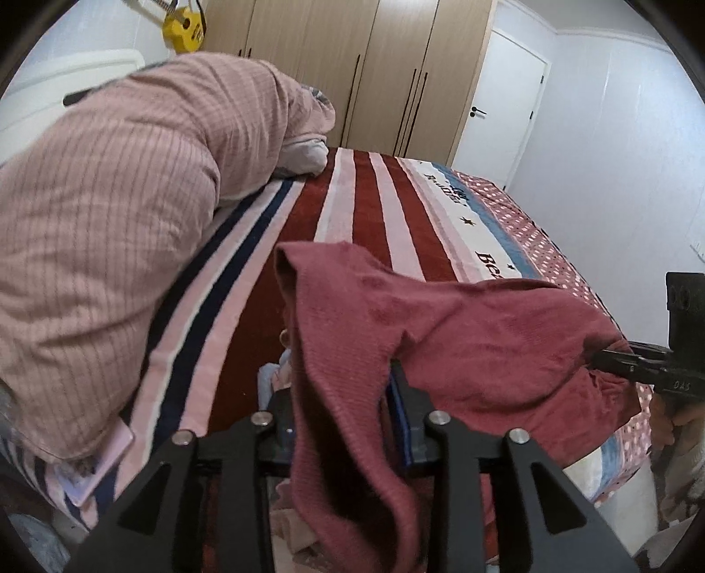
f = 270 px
Is there a bed in this image? Reply YES or NO. Answer: YES
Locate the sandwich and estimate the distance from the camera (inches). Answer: not in this picture
